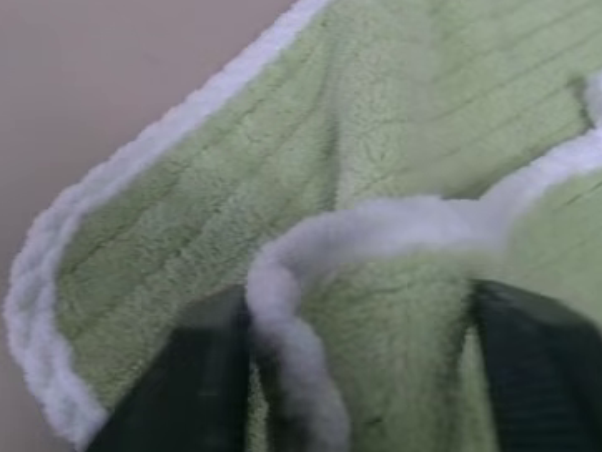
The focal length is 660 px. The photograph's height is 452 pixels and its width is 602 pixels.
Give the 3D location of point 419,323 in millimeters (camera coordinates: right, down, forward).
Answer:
(17, 14, 92)

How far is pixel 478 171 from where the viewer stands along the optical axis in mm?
178

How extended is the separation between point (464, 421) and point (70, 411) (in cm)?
6.9

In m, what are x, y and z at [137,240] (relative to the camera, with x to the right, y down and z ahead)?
(-0.034, 0.003, 0.134)

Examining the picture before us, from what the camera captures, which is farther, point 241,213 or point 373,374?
point 241,213

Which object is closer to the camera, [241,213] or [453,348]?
[453,348]

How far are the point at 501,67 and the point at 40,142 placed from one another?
131 mm

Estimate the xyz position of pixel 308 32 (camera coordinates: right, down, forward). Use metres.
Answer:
(0.002, -0.051, 0.174)

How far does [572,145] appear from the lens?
0.190 m

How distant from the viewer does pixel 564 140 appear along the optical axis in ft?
0.634

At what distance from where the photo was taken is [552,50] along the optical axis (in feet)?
0.655

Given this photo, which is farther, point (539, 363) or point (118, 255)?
point (118, 255)

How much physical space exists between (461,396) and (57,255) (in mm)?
83

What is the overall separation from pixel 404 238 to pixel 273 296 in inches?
0.93

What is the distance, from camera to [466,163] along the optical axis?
0.178 meters

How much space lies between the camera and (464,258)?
101mm

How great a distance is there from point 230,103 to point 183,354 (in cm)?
9.6

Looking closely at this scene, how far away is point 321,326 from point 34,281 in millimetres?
66

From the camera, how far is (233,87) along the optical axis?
0.164 m

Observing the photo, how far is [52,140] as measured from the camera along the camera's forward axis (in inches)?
6.41

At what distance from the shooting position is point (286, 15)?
0.591 feet
